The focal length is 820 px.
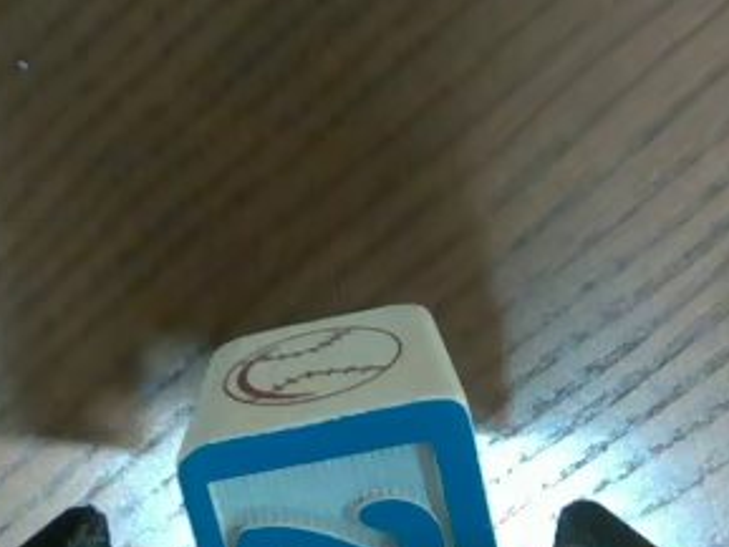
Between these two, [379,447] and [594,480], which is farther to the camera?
[594,480]

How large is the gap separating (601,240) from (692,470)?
36 mm

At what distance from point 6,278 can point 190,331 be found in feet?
0.08

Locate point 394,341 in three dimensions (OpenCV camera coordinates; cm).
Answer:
(0.3, 0.8, 9.4)

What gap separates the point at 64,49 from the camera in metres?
0.10

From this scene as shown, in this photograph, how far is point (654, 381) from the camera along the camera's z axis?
11.2 cm

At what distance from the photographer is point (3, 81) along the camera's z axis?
0.10 metres

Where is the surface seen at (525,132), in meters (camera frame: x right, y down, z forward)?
(0.020, -0.018, 0.103)

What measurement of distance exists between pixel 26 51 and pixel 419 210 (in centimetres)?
5.2

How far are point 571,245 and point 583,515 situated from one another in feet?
0.11

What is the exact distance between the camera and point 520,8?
0.326ft

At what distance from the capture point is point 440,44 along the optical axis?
0.10m

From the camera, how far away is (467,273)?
107mm

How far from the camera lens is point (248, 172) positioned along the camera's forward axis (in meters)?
0.10

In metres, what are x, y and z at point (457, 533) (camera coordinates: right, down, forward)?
(0.009, 0.025, 0.080)

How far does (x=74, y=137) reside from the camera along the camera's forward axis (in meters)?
0.10

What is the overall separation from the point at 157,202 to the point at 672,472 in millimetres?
79

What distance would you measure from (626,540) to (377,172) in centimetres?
5.1

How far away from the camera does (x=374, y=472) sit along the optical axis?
7.9cm

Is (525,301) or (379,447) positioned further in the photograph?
(525,301)

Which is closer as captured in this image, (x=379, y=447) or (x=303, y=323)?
(x=379, y=447)
